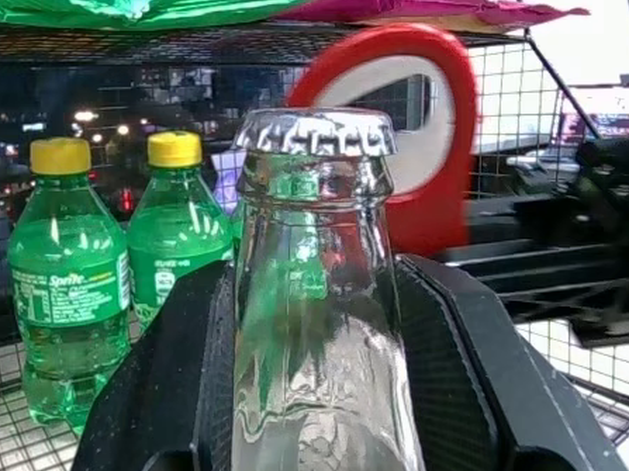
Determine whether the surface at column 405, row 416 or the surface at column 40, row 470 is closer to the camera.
surface at column 405, row 416
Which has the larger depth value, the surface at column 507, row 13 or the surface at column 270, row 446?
surface at column 507, row 13
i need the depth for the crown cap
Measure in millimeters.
96
